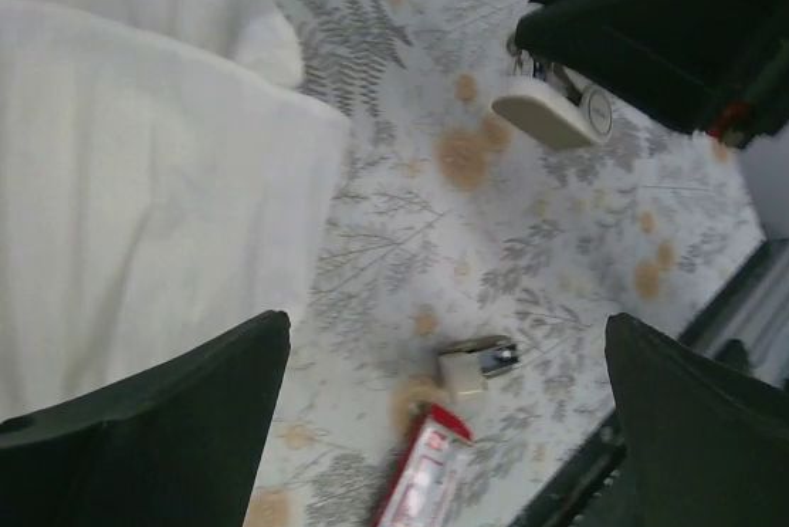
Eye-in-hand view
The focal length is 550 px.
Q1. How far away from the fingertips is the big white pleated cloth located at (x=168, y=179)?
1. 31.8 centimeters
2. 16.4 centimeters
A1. 2.

